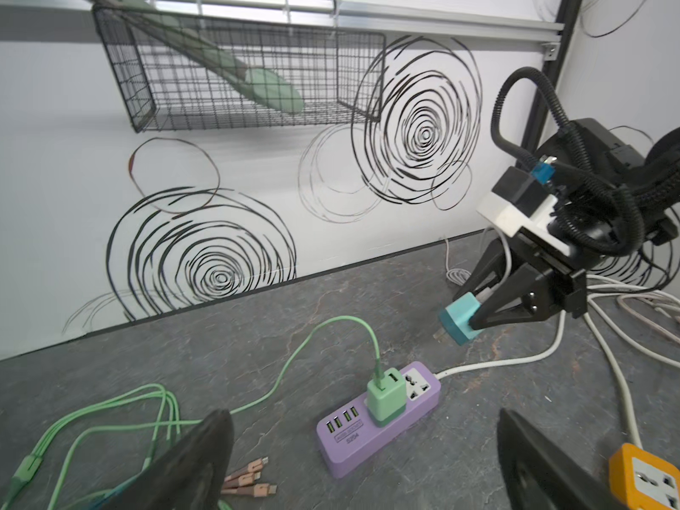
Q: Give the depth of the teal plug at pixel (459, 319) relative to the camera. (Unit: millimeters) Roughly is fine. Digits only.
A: 290
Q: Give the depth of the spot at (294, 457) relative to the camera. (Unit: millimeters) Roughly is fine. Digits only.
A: 325
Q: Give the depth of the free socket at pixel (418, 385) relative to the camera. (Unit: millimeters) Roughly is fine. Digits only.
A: 354
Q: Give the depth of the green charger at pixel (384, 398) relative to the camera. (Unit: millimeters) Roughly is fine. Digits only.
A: 295
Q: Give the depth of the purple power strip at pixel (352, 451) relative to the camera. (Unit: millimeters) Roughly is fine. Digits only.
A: 299
